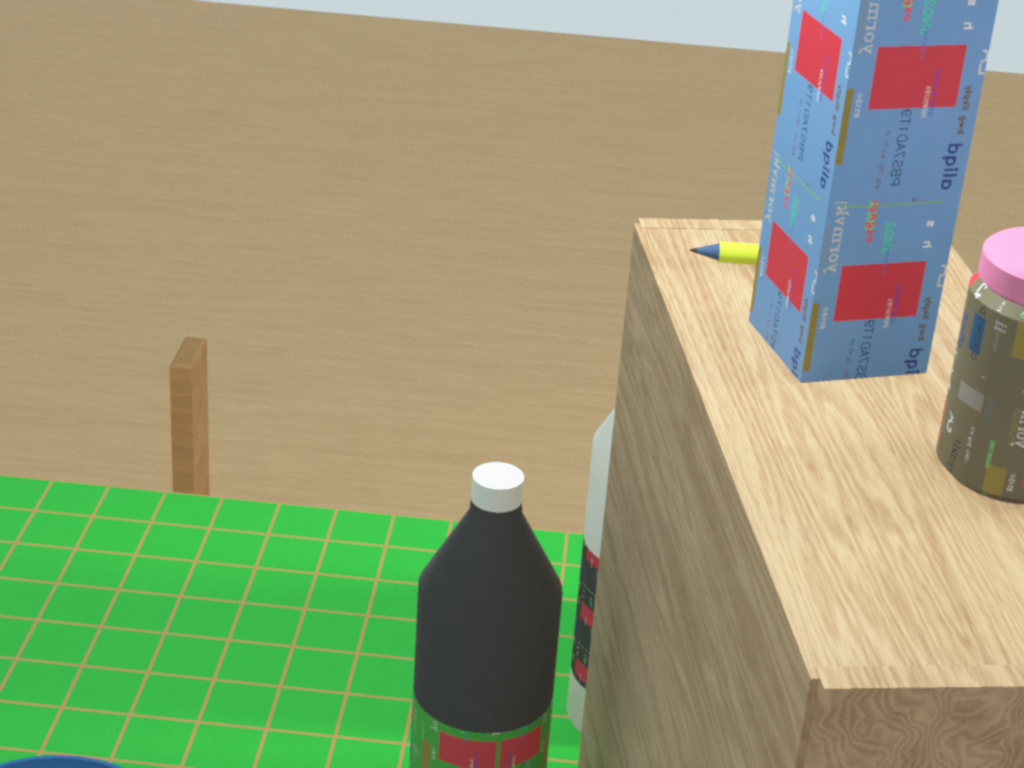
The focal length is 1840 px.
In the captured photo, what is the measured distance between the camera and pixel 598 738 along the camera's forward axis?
1.207 metres

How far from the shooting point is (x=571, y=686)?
1.364m

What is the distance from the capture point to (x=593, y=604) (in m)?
1.307

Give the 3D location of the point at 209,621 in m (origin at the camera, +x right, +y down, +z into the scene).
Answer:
(-0.239, 0.188, 1.453)

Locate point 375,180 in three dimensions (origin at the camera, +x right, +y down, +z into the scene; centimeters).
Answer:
(-33.0, -49.3, 445.0)

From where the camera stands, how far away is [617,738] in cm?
113.7

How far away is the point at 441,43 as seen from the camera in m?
5.402

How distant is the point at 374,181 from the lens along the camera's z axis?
14.580 ft

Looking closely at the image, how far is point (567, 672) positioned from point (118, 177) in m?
3.180

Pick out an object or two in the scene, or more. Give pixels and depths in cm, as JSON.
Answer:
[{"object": "bottle", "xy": [486, 637], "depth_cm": 107.9}]

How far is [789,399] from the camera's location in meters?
0.914

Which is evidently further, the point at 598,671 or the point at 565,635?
the point at 565,635

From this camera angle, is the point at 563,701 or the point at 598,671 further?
the point at 563,701

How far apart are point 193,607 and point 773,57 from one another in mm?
4306

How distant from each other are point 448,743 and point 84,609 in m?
0.450

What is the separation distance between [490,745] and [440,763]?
0.037 m

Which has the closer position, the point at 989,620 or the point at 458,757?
the point at 989,620

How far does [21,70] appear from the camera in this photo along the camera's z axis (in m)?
4.971
